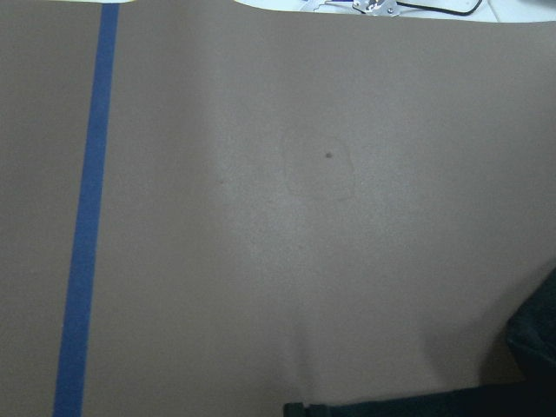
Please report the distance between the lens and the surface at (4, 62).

Its depth is about 21.8 centimetres.

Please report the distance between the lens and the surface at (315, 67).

Its depth is about 25.1 centimetres.

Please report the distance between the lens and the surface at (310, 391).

Its depth is about 16.6 centimetres.

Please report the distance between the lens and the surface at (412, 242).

Its depth is about 20.5 centimetres.

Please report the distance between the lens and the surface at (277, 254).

Its depth is about 19.1 centimetres.

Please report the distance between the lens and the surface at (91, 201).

Its depth is about 18.9 centimetres.

